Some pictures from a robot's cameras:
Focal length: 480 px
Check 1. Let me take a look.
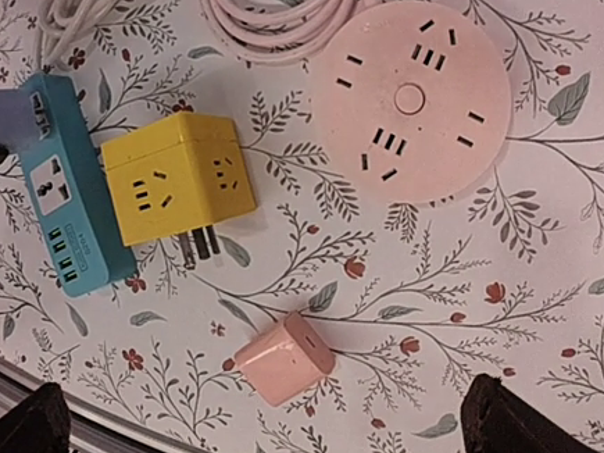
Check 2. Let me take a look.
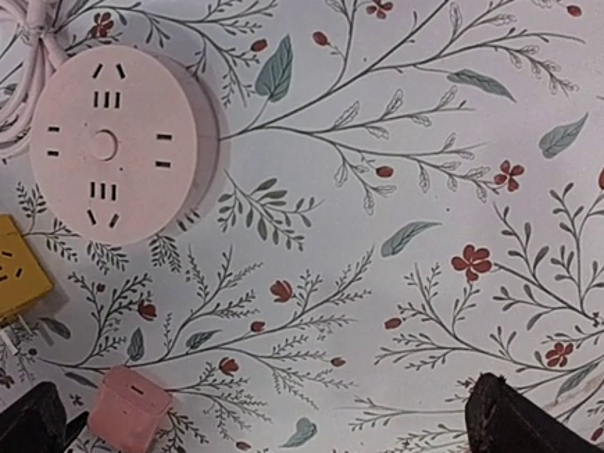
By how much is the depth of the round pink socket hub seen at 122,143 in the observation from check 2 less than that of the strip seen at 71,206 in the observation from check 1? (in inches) 3.0 inches
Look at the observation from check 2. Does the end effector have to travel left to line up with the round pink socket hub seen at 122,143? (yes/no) yes
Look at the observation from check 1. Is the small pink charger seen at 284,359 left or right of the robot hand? right
